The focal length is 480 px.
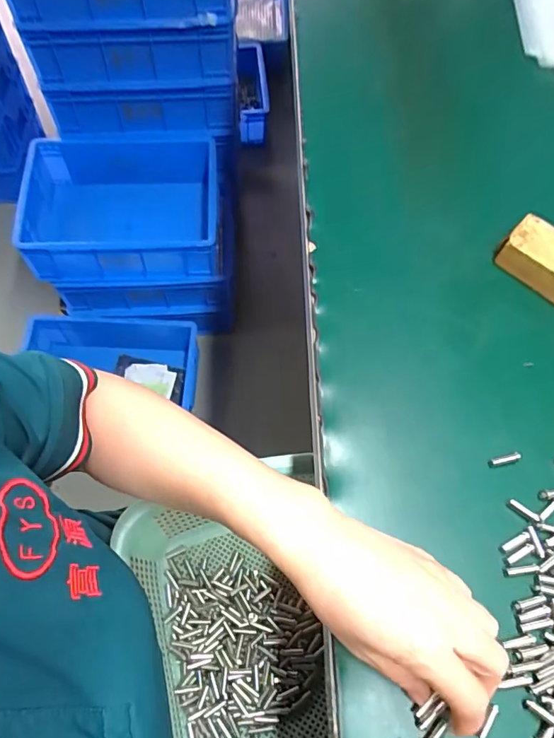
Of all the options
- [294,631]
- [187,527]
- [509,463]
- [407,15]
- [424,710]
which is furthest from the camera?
[407,15]

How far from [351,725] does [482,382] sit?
0.858 ft

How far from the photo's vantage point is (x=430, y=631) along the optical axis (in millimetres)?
223

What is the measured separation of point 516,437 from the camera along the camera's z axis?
1.157 feet

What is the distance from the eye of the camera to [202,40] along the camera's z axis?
3.367ft

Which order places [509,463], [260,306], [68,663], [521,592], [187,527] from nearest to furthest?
1. [68,663]
2. [521,592]
3. [509,463]
4. [187,527]
5. [260,306]

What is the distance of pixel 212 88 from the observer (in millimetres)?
1092

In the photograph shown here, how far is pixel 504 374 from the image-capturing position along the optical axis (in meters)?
0.385

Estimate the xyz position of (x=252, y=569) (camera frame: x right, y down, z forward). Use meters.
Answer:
(-0.024, 0.194, 0.420)

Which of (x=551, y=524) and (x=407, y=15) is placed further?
(x=407, y=15)

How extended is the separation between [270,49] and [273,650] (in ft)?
5.806

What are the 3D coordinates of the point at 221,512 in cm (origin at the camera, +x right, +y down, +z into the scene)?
(-3.3, 8.7, 26.5)

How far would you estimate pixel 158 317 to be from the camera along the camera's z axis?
119.0 cm

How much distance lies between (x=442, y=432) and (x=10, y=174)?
58.09 inches

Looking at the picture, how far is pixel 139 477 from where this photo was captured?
0.982 ft

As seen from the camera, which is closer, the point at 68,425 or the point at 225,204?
the point at 68,425

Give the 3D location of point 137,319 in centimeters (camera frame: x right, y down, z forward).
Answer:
(-33.6, -9.6, 116.4)

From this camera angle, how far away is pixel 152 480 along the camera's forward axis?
29.2 centimetres

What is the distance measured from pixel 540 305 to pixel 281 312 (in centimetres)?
80.5

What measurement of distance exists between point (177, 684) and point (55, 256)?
903 millimetres

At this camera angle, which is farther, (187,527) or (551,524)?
(187,527)

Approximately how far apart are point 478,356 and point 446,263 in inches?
3.53

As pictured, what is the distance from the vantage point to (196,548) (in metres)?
0.426
